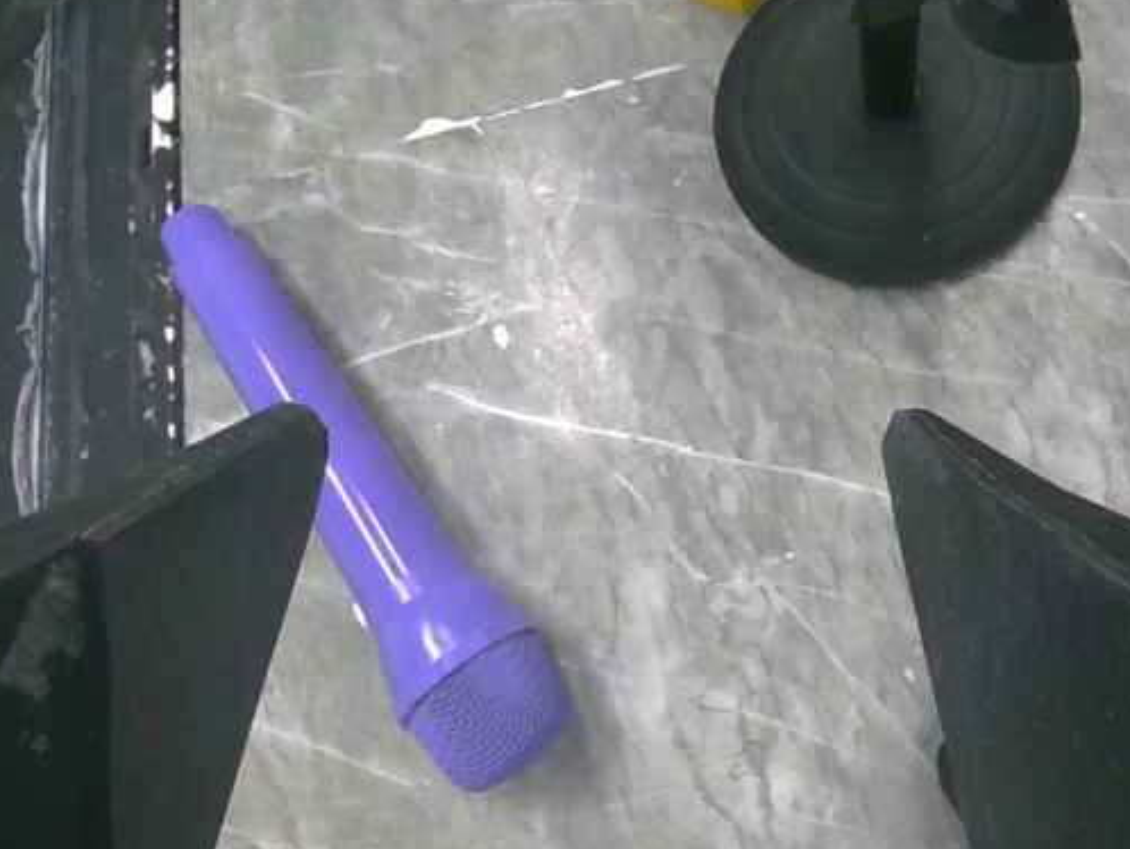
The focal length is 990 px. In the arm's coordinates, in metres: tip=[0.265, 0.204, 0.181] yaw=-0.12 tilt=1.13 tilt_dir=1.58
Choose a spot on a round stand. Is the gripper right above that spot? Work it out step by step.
Round stand: pixel (892, 200)
Where the gripper would land: (766, 497)
Gap right in the picture ≈ 0.045 m
Gap up in the picture ≈ 0.089 m
Picture right, in the arm's axes = (cos(yaw), sin(yaw)) = (cos(-0.12), sin(-0.12)) = (0.993, -0.120)
Picture up, in the arm's axes = (-sin(yaw), cos(yaw)) = (0.120, 0.993)
Move = gap right * picture right + gap up * picture up = 0.045 * (0.993, -0.120) + 0.089 * (0.120, 0.993) = (0.055, 0.083) m
New position = tip + move = (0.265, 0.204) + (0.055, 0.083) = (0.320, 0.287) m
Length of the move = sqrt(0.055^2 + 0.083^2) = 0.100 m
Lined up (within 0.02 m)? 0.100 >= 0.02, so no
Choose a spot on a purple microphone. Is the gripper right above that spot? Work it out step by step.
Purple microphone: pixel (477, 686)
Where the gripper would land: (766, 497)
Gap right in the picture ≈ -0.078 m
Gap up in the picture ≈ -0.055 m
Picture right, in the arm's axes = (cos(yaw), sin(yaw)) = (cos(-0.12), sin(-0.12)) = (0.993, -0.120)
Picture up, in the arm's axes = (-sin(yaw), cos(yaw)) = (0.120, 0.993)
Move = gap right * picture right + gap up * picture up = -0.078 * (0.993, -0.120) + (-0.055) * (0.120, 0.993) = (-0.084, -0.045) m
New position = tip + move = (0.265, 0.204) + (-0.084, -0.045) = (0.181, 0.159) m
Length of the move = sqrt((-0.084)^2 + (-0.045)^2) = 0.095 m
Lined up (within 0.02 m)? 0.095 >= 0.02, so no
